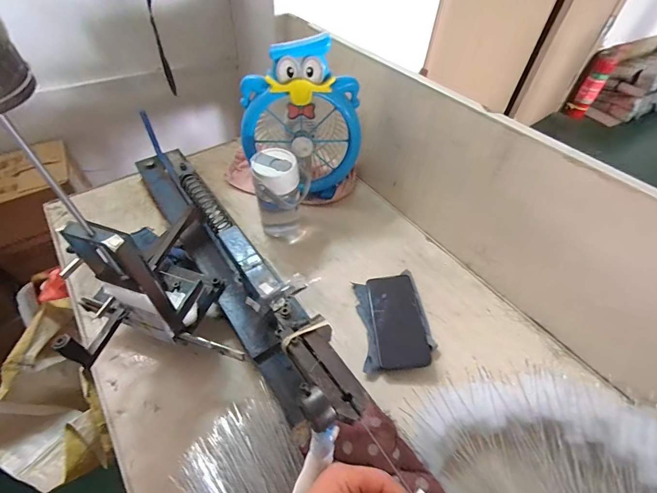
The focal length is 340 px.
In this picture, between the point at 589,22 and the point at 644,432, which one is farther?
the point at 589,22

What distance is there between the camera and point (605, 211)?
431 mm

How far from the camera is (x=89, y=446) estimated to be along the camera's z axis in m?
0.522

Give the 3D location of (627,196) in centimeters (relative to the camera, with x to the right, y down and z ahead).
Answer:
(35.3, -5.9, 40.2)

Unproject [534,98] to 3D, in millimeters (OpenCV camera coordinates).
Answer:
(1288, -926, 2126)

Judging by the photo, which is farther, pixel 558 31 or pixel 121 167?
pixel 558 31

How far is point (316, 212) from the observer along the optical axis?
0.724 meters

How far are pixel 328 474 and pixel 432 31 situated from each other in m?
1.632

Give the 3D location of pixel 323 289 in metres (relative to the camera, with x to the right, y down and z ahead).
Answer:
(-0.009, 0.076, 0.598)

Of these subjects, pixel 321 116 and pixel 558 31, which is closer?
pixel 321 116

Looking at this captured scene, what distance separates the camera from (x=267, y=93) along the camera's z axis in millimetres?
586

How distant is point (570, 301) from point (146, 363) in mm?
652

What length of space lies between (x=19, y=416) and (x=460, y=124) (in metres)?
0.845

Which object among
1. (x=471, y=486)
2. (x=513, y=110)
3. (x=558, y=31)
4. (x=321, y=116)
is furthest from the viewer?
(x=513, y=110)

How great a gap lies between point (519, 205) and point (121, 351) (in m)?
0.654

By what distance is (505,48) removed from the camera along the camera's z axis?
1707 millimetres

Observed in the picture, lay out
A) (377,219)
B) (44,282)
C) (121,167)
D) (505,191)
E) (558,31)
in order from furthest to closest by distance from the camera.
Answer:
(558,31)
(121,167)
(44,282)
(377,219)
(505,191)

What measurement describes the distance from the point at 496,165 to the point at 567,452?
1.276 ft

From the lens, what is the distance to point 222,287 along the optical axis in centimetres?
53.9

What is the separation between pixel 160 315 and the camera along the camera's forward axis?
0.415 metres

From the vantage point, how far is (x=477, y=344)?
0.544 metres

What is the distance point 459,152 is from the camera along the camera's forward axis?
56.6 centimetres

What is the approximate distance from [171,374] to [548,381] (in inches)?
20.65
